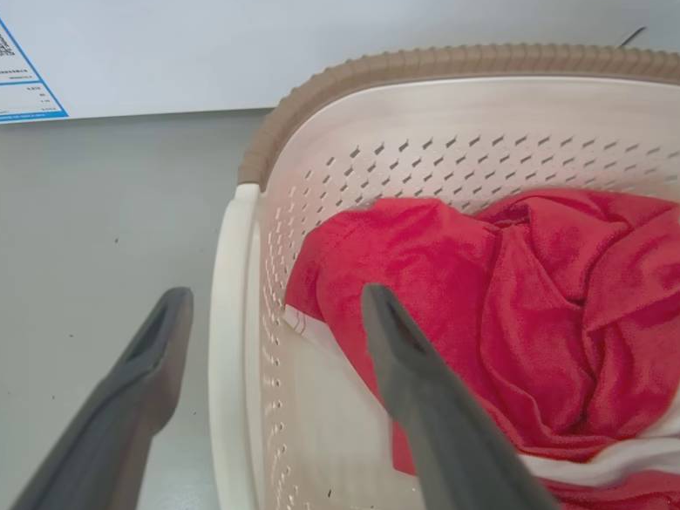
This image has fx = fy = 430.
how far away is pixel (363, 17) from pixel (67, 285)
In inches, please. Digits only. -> 9.9
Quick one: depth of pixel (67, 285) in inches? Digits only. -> 10.5
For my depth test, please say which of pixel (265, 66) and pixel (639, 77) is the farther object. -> pixel (265, 66)
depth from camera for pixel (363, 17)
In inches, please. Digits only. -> 9.0
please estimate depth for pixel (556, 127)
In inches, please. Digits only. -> 9.0
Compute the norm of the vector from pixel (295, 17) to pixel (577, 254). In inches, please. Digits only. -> 7.9
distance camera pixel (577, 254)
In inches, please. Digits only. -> 9.7
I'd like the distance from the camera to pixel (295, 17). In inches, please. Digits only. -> 8.7
